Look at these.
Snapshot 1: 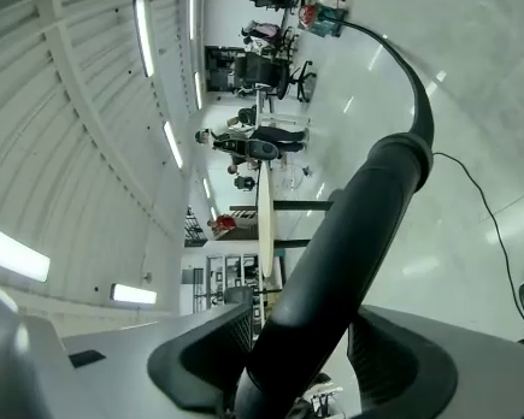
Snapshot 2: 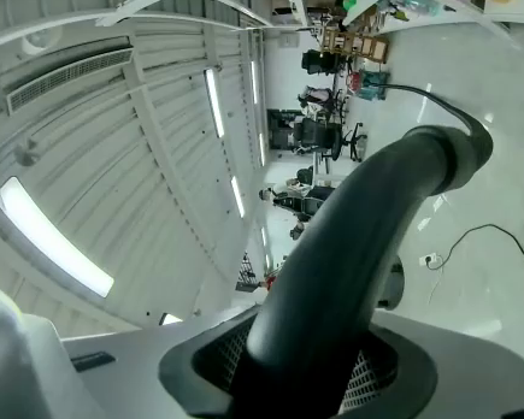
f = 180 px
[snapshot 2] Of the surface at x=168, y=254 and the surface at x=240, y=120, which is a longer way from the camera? The surface at x=240, y=120
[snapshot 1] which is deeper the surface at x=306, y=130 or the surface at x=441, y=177 The surface at x=306, y=130
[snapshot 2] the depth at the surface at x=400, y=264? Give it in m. Approximately 1.25 metres
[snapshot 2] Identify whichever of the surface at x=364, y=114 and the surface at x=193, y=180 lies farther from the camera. The surface at x=193, y=180
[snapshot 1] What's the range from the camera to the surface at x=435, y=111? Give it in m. Approximately 0.62 metres
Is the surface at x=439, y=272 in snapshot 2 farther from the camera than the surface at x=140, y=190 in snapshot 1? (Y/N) N
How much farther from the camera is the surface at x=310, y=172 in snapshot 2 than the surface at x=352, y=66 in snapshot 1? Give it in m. 1.65 metres
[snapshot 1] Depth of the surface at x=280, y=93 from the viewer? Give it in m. Approximately 2.49 metres
